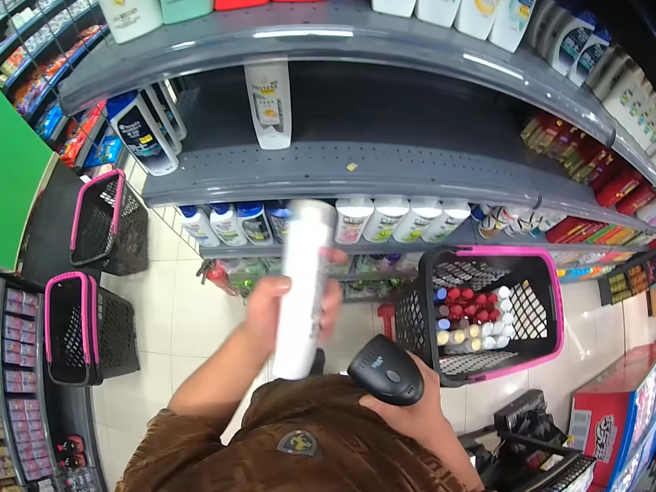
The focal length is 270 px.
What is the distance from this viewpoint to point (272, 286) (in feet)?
0.943

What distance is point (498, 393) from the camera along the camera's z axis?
52.98 inches

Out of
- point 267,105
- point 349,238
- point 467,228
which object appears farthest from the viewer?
point 467,228

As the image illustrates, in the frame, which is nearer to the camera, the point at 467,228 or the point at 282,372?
the point at 282,372

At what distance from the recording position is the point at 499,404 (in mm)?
1306

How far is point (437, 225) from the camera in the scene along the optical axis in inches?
27.89

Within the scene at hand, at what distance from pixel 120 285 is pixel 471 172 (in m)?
1.912

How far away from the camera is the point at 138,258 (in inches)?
54.40

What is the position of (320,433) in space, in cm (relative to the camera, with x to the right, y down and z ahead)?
(-0.4, 21.6, 25.8)

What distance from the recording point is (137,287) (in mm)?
1413

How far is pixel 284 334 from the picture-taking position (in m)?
0.302

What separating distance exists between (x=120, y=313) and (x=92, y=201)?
28.46 inches

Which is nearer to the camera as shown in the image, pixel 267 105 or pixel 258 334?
pixel 258 334

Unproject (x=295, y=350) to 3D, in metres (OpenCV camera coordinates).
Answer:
(-0.037, 0.121, 0.296)

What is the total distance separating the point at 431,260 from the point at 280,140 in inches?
17.97

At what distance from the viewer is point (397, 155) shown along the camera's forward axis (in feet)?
1.636

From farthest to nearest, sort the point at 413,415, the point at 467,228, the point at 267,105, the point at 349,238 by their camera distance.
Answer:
the point at 467,228
the point at 349,238
the point at 267,105
the point at 413,415

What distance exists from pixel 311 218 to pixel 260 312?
122mm

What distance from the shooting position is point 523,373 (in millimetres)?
1394

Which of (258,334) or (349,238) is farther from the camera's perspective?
(349,238)

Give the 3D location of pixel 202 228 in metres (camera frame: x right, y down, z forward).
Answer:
(-0.315, -0.048, 0.632)

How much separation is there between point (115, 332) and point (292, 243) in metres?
1.399

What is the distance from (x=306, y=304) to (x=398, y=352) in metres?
0.119
